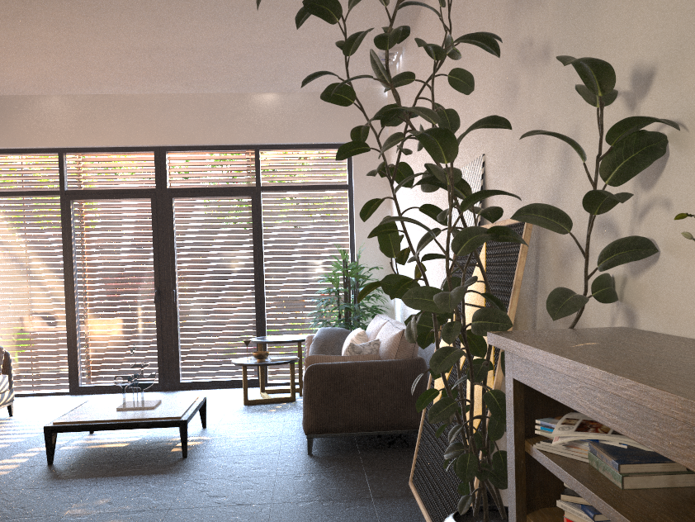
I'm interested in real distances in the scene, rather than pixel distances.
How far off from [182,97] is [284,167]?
55.9 inches

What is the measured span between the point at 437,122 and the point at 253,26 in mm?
4184

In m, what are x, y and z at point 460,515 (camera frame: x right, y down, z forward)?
(0.47, 1.05, 2.96)

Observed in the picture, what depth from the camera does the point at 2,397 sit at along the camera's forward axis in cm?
718

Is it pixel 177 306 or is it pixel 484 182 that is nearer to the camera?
pixel 484 182

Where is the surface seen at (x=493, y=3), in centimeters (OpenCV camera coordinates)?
(77, -136, 393)

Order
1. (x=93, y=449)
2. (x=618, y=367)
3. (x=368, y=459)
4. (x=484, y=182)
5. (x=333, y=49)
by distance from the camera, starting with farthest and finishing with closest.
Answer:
1. (x=333, y=49)
2. (x=93, y=449)
3. (x=368, y=459)
4. (x=484, y=182)
5. (x=618, y=367)

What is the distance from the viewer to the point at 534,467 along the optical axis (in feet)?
7.37

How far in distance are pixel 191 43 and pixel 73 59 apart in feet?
4.06

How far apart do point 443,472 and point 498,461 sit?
1182 mm

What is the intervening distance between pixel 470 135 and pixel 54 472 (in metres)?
3.72

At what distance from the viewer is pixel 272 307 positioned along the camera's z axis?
8.93 m

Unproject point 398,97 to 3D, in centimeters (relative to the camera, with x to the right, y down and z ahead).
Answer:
(19, -60, 275)

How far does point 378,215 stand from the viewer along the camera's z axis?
29.0 ft

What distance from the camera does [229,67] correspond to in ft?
24.2

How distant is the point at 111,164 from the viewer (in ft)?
29.0

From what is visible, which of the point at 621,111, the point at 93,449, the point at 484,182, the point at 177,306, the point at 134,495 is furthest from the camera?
the point at 177,306

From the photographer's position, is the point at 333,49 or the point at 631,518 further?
the point at 333,49

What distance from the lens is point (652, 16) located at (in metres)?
2.15

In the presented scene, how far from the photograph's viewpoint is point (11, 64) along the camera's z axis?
7135mm

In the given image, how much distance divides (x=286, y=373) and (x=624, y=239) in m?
7.08

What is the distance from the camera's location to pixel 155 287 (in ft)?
28.8

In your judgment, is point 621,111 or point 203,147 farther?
point 203,147
